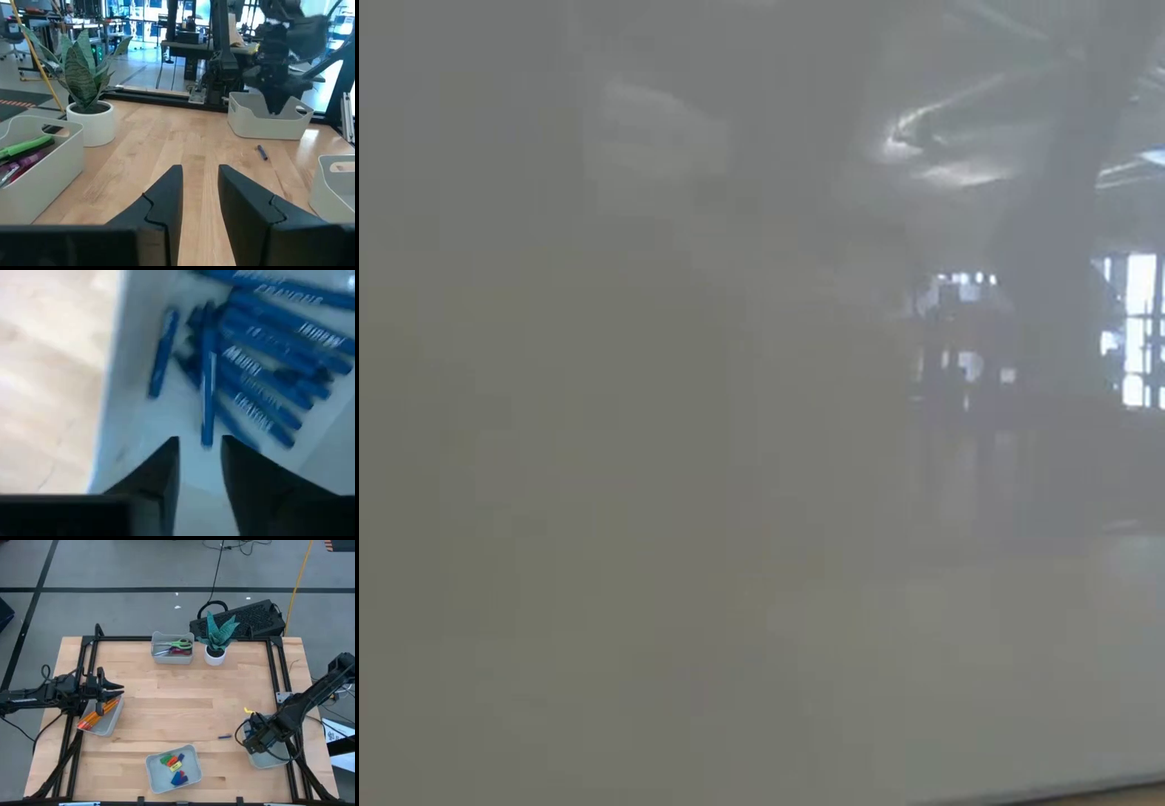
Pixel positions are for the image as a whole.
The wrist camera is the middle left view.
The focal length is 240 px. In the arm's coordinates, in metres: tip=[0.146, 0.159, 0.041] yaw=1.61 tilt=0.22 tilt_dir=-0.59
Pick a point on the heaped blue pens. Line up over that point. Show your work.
Heaped blue pens: at (263, 344)
Going straight down, the gripper lands at: (203, 402)
Error right in the image ≈ 0.030 m
Error up in the image ≈ 0.034 m
Image right, in the arm's axes = (cos(yaw), sin(yaw)) = (cos(1.61), sin(1.61)) = (-0.039, 0.999)
Image up, in the arm's axes = (-sin(yaw), cos(yaw)) = (-0.999, -0.039)
Move = error right * image right + error up * image up = 0.030 * (-0.039, 0.999) + 0.034 * (-0.999, -0.039) = (-0.035, 0.029) m
Goal = tip + move = (0.146, 0.159) + (-0.035, 0.029) = (0.111, 0.188) m
Length of the move = sqrt((-0.035)^2 + 0.029^2) = 0.045 m
Lined up before the move (within 0.02 m)? 0.045 >= 0.02, so no
